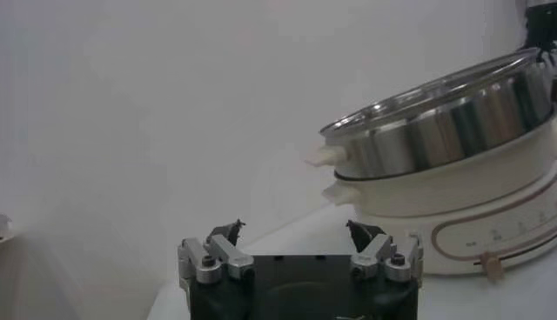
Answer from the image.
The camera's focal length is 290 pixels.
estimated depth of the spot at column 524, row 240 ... 29 centimeters
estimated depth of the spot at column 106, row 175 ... 62 centimeters
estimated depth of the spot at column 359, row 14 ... 75 centimeters
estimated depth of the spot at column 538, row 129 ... 29 centimeters
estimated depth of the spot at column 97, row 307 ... 63 centimeters
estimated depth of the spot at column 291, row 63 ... 71 centimeters
